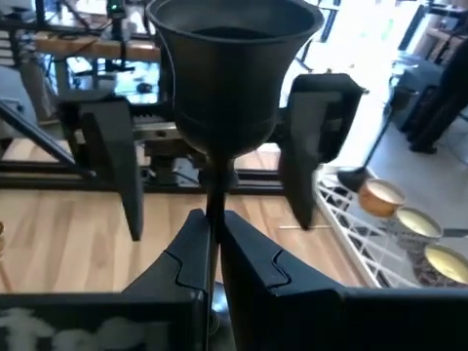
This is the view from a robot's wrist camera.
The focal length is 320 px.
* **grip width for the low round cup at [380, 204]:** 6 cm
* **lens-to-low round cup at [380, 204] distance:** 46 cm
